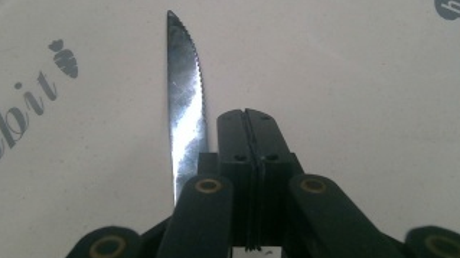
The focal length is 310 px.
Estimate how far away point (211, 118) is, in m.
0.131
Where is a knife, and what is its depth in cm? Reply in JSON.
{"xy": [186, 95], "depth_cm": 13.3}
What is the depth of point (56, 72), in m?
0.133
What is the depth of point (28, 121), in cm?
12.6
